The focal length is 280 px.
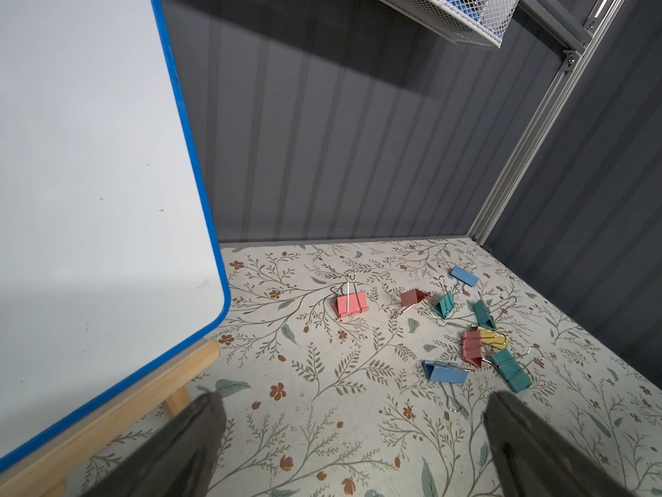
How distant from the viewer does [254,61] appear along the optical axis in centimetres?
36.3

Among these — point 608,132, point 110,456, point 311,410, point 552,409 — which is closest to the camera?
point 110,456

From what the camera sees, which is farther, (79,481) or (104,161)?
(79,481)

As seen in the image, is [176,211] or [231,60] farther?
[231,60]

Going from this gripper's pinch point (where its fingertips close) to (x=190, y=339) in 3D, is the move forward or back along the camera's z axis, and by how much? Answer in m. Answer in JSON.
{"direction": "forward", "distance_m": 0.116}

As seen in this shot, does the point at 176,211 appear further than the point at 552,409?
No

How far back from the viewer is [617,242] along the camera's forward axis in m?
0.529

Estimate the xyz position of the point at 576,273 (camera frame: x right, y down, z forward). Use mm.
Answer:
(558, 53, 594)

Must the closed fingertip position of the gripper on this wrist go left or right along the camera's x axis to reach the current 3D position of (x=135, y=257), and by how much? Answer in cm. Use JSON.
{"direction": "left", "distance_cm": 12.4}

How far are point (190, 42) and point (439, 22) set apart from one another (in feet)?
0.982

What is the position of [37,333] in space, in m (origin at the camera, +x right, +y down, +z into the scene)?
(-0.142, 0.039, 0.147)

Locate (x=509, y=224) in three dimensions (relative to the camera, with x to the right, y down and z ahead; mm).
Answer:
(485, -60, 720)

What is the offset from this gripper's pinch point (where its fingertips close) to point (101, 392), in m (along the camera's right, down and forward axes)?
(-0.138, 0.027, 0.075)

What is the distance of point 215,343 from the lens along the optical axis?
0.690ft

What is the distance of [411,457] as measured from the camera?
26.5 centimetres

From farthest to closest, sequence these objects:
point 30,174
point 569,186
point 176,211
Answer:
point 569,186, point 176,211, point 30,174

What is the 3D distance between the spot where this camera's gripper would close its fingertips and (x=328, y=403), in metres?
0.217

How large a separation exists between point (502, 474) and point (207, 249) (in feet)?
0.675

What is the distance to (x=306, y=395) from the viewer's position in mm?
290

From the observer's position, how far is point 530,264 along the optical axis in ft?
2.229

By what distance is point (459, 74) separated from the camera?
491 millimetres

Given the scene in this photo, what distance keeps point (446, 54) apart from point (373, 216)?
30.1 centimetres

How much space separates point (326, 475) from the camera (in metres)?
0.239

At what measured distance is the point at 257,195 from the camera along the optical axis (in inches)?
18.34

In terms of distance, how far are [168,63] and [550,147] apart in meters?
0.778

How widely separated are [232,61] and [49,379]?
1.130ft

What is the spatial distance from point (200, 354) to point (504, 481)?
0.187 metres
